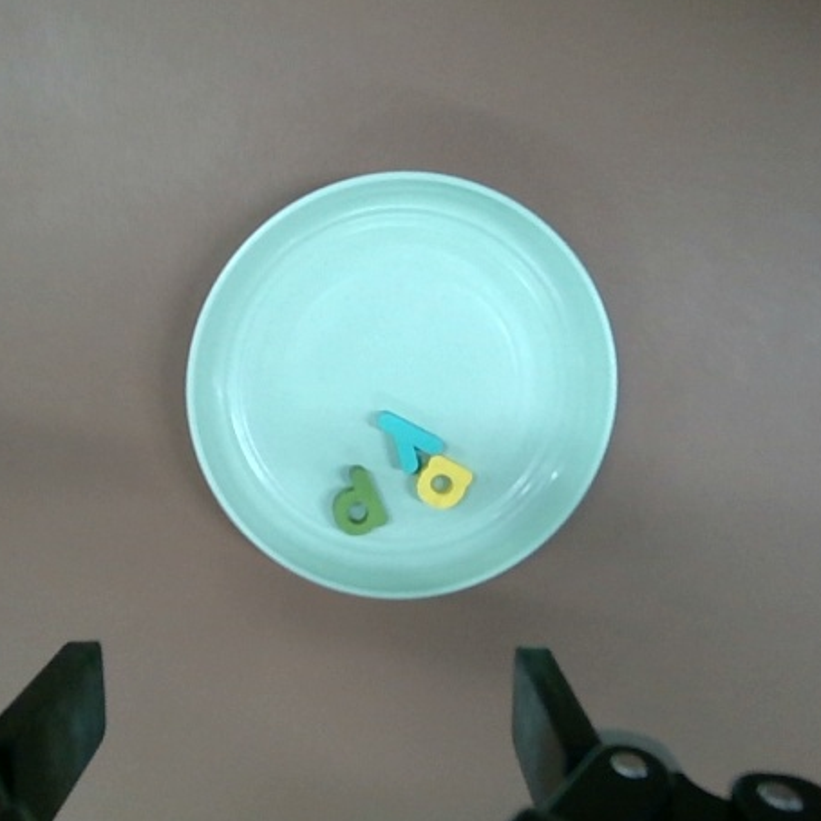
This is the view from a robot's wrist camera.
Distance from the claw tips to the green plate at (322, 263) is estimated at 20.7 cm.
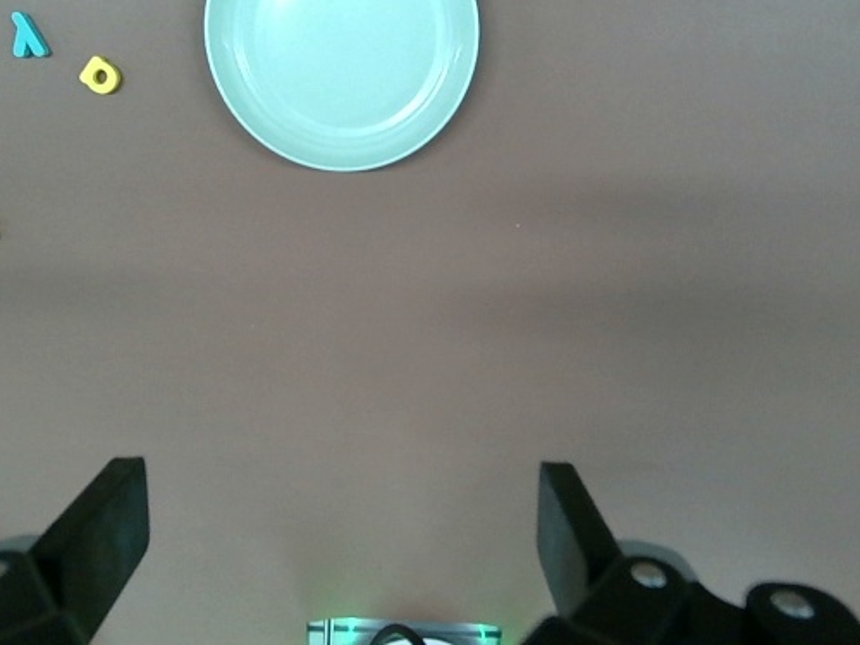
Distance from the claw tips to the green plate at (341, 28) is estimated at 39.9 cm.
